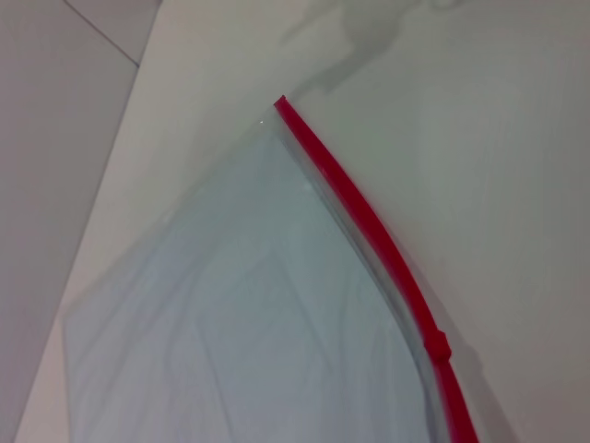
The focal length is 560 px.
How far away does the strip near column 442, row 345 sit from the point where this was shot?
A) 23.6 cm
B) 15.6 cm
A)
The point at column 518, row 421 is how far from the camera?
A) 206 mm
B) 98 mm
A)
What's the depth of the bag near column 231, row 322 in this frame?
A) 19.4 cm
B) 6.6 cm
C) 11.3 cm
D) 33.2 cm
D)
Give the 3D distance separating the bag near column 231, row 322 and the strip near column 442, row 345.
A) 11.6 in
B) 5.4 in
B)
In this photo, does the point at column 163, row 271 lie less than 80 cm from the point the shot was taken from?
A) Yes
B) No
A)
